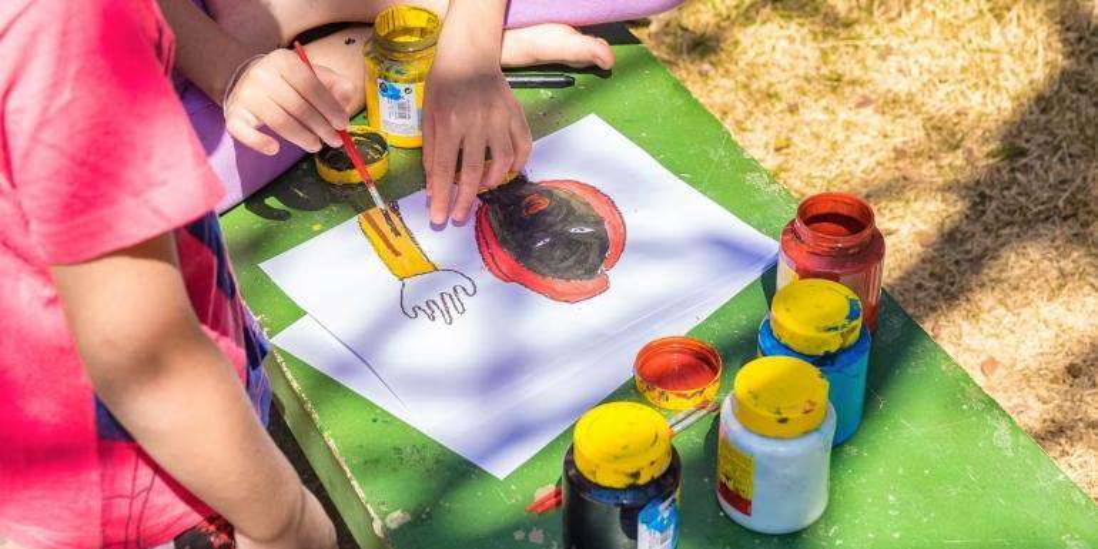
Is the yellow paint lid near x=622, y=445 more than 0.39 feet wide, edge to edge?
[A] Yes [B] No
[B] No
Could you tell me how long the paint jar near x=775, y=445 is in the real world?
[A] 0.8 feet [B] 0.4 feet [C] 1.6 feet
[B] 0.4 feet
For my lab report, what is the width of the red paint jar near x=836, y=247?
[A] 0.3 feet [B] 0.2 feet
[A] 0.3 feet
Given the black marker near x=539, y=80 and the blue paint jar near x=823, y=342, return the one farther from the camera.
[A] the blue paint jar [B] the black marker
[B] the black marker
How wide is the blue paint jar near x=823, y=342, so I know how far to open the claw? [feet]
0.2 feet.
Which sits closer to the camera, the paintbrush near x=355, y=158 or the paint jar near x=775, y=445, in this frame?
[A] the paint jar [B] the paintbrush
[A] the paint jar
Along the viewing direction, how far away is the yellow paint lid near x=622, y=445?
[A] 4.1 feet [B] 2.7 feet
[A] 4.1 feet
